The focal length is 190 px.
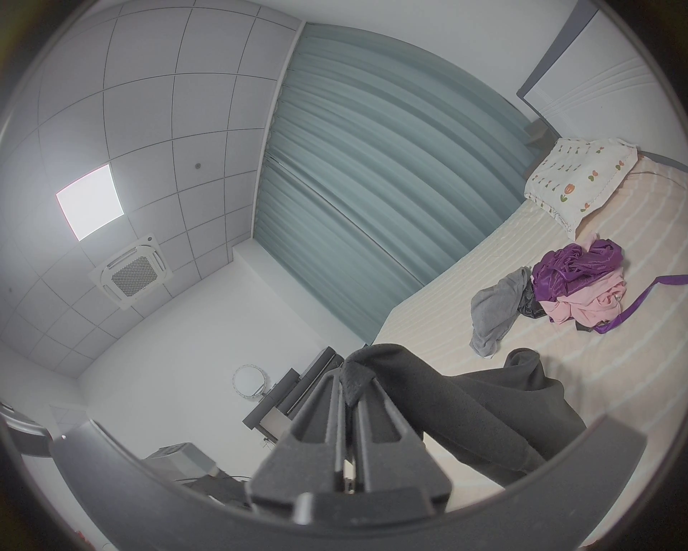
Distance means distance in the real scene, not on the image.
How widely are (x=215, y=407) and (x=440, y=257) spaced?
347.4 centimetres

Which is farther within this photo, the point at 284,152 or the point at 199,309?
the point at 199,309

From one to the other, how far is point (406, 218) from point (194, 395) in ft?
11.772

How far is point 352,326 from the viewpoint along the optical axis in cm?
303.6

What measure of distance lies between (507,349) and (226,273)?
3.768m

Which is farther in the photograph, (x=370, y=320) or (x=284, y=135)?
(x=370, y=320)

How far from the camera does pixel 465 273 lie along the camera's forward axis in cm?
101.3

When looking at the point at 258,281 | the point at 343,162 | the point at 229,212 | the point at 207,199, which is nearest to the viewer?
the point at 343,162

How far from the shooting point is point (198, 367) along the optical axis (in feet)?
7.132

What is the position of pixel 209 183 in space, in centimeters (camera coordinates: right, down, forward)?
(-160.3, -109.6, 177.4)

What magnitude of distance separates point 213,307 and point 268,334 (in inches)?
42.00

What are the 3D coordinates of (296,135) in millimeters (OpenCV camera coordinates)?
(-518, -1563, 1728)

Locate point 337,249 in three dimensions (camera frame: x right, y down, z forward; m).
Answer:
(-0.071, -0.333, 2.306)

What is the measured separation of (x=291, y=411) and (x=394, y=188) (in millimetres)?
2891

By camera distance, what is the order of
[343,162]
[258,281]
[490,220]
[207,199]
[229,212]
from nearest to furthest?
[490,220]
[343,162]
[207,199]
[229,212]
[258,281]

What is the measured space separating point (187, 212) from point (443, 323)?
276.5 centimetres

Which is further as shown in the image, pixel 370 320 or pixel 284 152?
pixel 370 320

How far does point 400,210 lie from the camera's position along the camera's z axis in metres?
1.626

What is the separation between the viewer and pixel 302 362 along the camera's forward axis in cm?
282.2

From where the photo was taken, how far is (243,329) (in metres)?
2.741

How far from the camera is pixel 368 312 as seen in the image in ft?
8.614

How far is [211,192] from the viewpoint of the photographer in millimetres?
1894

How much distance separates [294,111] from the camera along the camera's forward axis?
157.7 centimetres
